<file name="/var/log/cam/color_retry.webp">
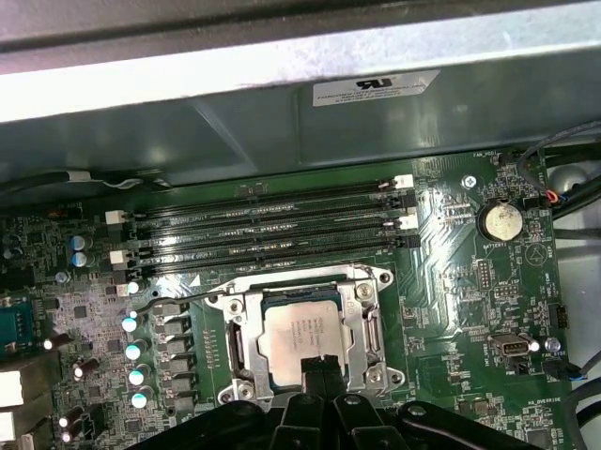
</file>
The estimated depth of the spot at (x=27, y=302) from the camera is 20.4 centimetres.
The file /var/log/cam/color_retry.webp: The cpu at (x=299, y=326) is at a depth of 19.6 centimetres.
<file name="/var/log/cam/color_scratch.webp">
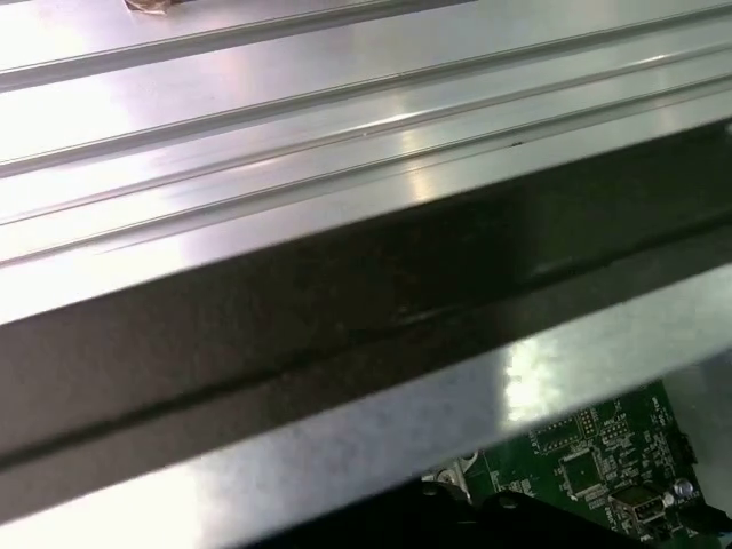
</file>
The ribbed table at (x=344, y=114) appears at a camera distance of 21.3 centimetres.
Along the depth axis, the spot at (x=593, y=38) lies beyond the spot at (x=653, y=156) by 20.1 centimetres.
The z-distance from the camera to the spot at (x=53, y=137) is 19.1 centimetres.
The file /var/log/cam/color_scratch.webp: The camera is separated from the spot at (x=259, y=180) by 20.1 centimetres.
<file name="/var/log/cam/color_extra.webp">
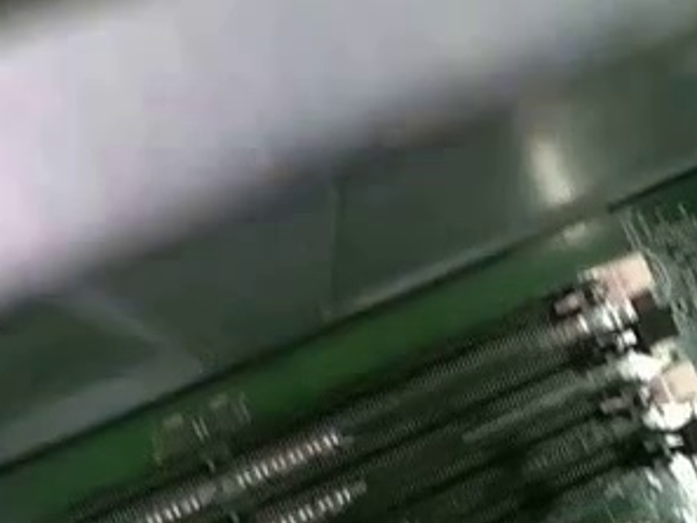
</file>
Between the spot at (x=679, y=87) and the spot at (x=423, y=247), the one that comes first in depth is the spot at (x=679, y=87).
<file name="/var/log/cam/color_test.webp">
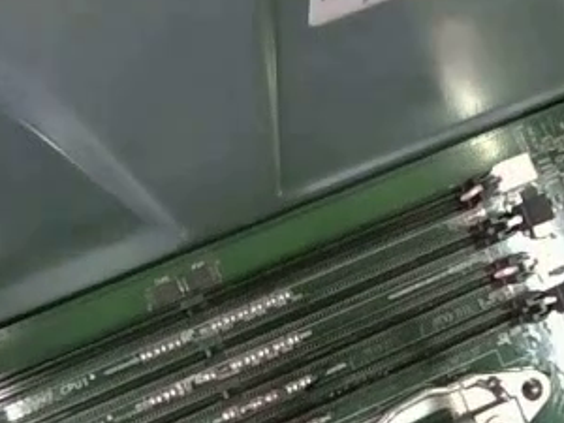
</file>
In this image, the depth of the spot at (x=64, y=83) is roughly 7.7 centimetres.
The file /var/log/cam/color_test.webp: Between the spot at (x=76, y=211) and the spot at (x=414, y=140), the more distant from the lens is the spot at (x=414, y=140).
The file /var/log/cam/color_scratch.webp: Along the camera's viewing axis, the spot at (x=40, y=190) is 18.9 centimetres out.
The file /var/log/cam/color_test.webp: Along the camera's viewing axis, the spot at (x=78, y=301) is 17.7 centimetres out.
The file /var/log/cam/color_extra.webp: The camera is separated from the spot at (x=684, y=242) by 18.0 centimetres.
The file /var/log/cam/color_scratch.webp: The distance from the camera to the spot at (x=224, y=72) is 20.6 centimetres.
